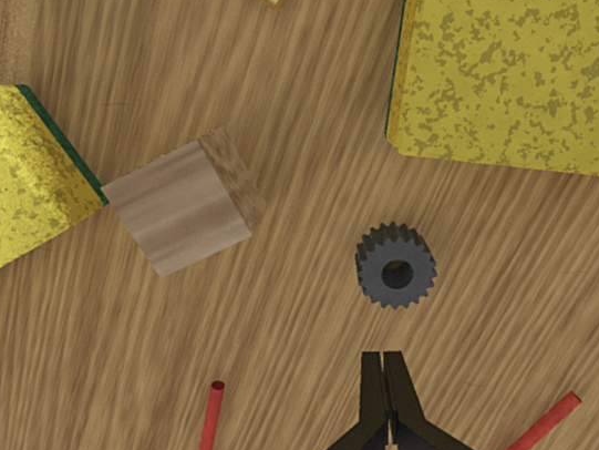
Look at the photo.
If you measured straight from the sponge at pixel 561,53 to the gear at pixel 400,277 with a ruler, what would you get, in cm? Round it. Somewhere around 10 cm.
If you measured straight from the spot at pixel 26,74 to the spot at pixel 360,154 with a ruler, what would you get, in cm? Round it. Somewhere around 14 cm.
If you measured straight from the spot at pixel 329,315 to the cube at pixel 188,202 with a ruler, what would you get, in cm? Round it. Somewhere around 9 cm.
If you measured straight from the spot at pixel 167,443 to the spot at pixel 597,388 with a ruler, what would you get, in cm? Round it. Somewhere around 22 cm.
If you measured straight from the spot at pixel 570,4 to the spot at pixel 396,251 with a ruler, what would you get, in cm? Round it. Somewhere around 10 cm.
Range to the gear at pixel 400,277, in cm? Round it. It's about 19 cm away.
